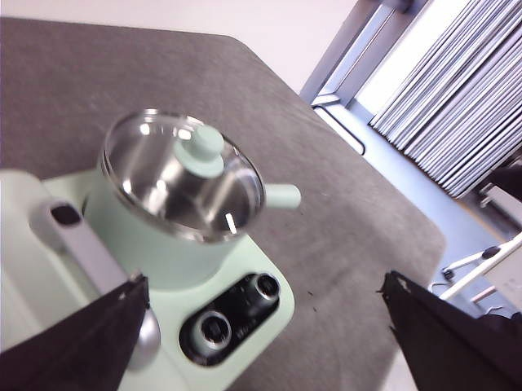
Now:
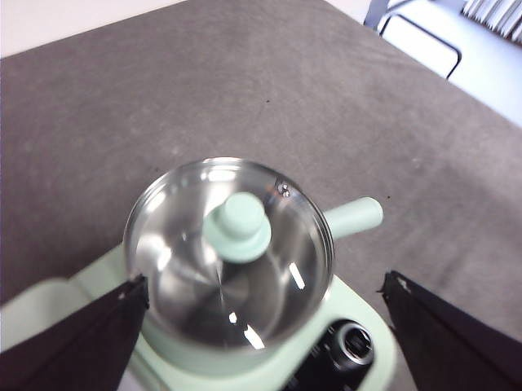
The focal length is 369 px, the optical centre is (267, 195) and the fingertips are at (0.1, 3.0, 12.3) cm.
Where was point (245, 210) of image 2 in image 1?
[211, 138]
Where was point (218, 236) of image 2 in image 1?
[185, 154]
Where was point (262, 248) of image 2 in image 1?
[216, 171]
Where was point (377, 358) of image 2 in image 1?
[279, 303]
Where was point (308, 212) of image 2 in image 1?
[249, 171]
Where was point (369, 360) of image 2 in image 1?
[275, 299]
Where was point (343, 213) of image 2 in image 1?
[272, 190]
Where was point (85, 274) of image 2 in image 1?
[51, 185]
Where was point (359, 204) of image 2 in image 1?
[284, 188]
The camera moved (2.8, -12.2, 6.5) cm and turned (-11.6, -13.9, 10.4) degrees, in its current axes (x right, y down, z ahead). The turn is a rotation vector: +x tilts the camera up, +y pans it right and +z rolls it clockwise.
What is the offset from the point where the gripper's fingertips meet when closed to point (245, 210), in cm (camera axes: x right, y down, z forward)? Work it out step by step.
Match in image 1: (211, 138)
Lens distortion: small
Without the rotation = (211, 138) rotated by (11.6, 13.9, -10.4) degrees = (284, 63)
Parallax in y = 63 - 210 = -147 px
Pixels from centre = 63 - 195 = -132 px
Depth = (focal length * move down - pixels from centre * move ahead) / parallax = (369 * (-12.2) - (-132) * 6.5) / (-147) = (-4501.8 - (-858)) / (-147) = -3643.8 / (-147) = 24.8 cm
Right of the camera = (x - centre x) * depth / focal length = (245 - 267) * 24.8 / 369 = -1.5 cm
Down from the camera = (y - centre y) * depth / focal length = (210 - 195) * 24.8 / 369 = 1.0 cm
Offset = (right, down, depth) - fingertips = (-1.5, 1.0, 24.8) - (0.1, 3.0, 12.3) = (-1.6, -2.0, 12.5) cm
Between the fingers? no
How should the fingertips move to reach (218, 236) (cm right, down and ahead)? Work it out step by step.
Match in image 1: (185, 154)
Lens distortion: small
Without the rotation = (185, 154) rotated by (11.6, 13.9, -10.4) degrees = (261, 86)
Parallax in y = 86 - 236 = -150 px
Pixels from centre = 86 - 195 = -109 px
Depth = (focal length * move down - pixels from centre * move ahead) / parallax = (369 * (-12.2) - (-109) * 6.5) / (-150) = (-4501.8 - (-708.5)) / (-150) = -3793.3 / (-150) = 25.3 cm
Right of the camera = (x - centre x) * depth / focal length = (218 - 267) * 25.3 / 369 = -3.4 cm
Down from the camera = (y - centre y) * depth / focal length = (236 - 195) * 25.3 / 369 = 2.8 cm
Offset = (right, down, depth) - fingertips = (-3.4, 2.8, 25.3) - (0.1, 3.0, 12.3) = (-3.5, -0.2, 13.0) cm
Between the fingers? no
